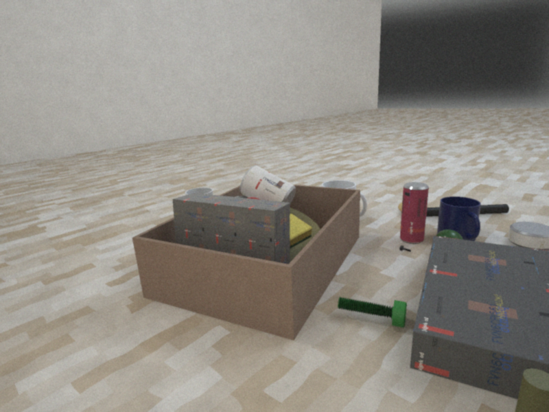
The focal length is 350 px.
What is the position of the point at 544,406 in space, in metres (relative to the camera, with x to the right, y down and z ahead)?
(0.241, 0.179, 0.314)

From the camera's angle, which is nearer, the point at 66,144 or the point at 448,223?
the point at 448,223

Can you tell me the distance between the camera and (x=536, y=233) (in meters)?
0.74

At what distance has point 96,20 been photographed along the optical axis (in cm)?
234.9

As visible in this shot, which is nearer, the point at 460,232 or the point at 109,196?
the point at 460,232

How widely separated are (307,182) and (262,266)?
90.5 cm

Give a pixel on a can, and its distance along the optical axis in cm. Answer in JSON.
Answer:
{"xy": [266, 186], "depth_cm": 77.2}

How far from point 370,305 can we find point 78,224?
2.901 ft

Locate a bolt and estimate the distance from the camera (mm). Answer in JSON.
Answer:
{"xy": [377, 310], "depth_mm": 540}

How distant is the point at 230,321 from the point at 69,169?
67.31 inches

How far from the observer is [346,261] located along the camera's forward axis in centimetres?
74.2

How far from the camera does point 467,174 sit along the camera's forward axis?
1374mm

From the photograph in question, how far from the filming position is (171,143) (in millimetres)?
2646

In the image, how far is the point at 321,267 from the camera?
23.79 inches

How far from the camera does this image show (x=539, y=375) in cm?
32.4

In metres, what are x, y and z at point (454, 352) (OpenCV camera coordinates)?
(0.215, 0.175, 0.422)

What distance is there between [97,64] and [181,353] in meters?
2.48

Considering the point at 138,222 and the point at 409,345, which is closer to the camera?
the point at 409,345

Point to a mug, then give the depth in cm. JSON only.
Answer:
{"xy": [460, 216], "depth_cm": 77.8}

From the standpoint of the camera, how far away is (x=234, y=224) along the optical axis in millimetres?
579
